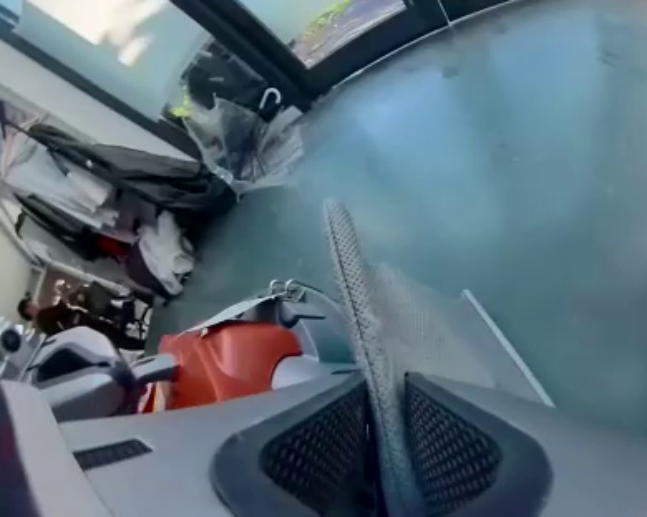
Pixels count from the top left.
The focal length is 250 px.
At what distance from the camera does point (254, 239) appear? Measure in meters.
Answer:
1.156 m
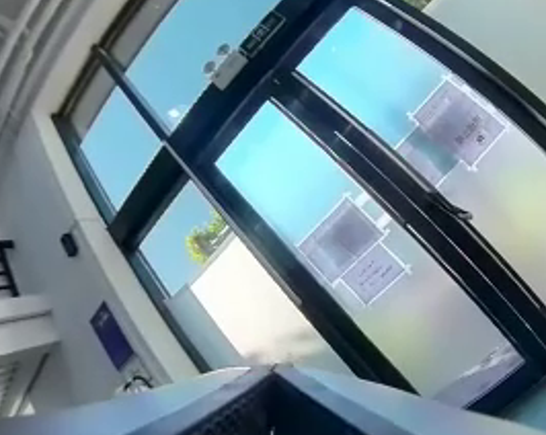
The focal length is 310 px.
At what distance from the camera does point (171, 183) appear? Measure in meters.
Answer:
2.126 m
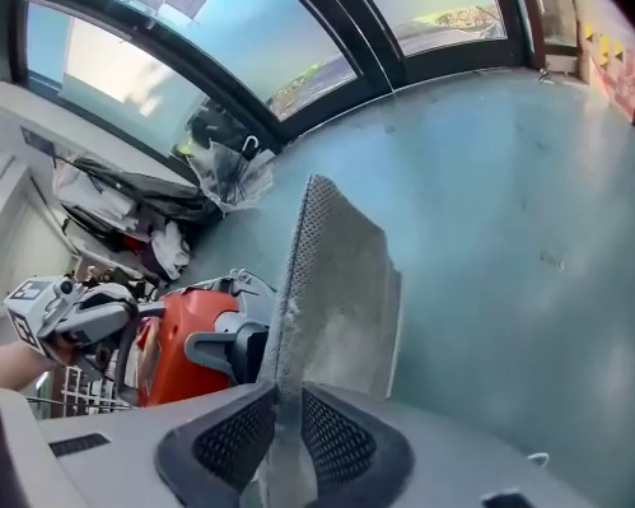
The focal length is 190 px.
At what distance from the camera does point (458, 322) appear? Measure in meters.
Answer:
0.378 m
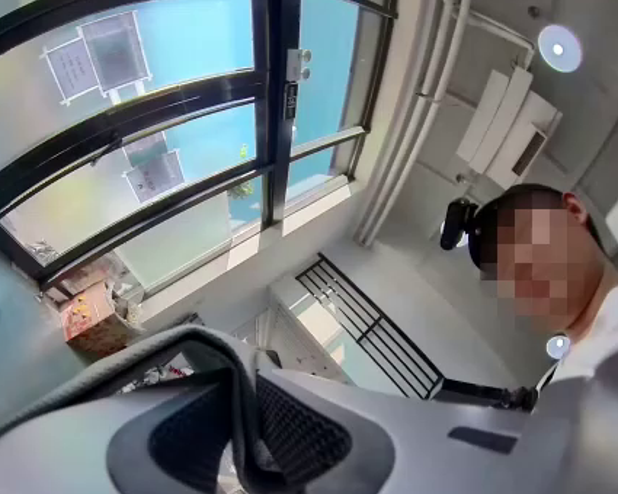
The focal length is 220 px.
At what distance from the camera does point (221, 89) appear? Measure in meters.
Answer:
1.351 m
